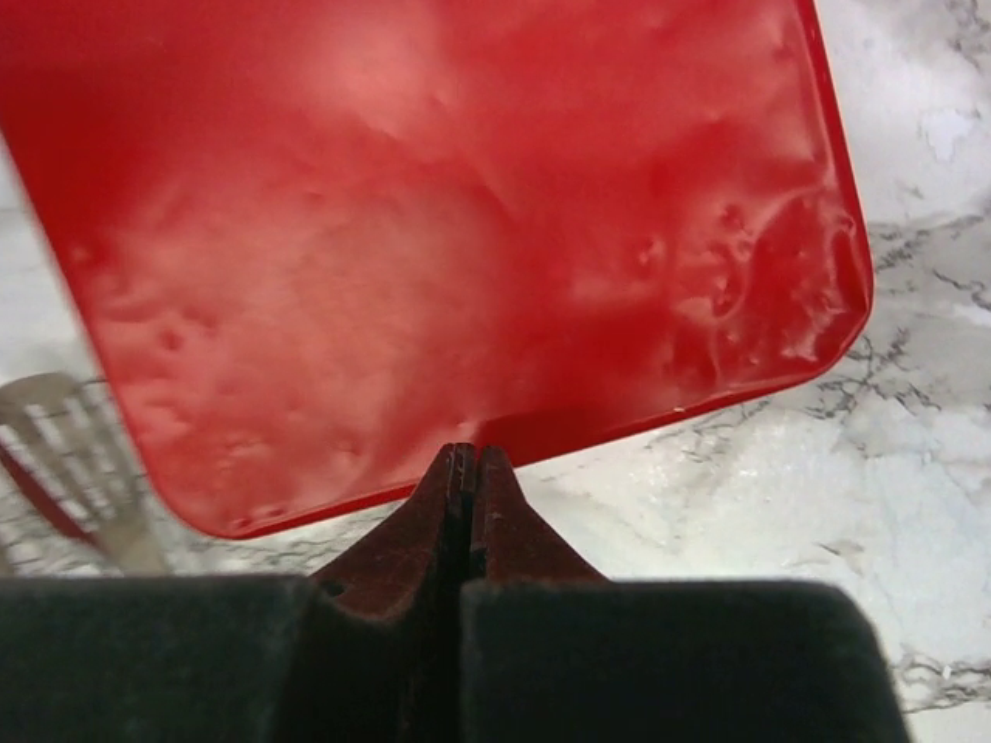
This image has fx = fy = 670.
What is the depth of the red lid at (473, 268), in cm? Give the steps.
True size ≈ 18.8 cm
Endpoints: (61, 268), (869, 268)
Size in the image = 869 - 61 = 808 px
Depth = focal length * true size / size in the image = 670 * 18.8 / 808 = 15.6 cm
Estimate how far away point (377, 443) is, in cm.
16.4
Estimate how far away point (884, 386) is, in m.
0.215
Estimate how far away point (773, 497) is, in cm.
22.6
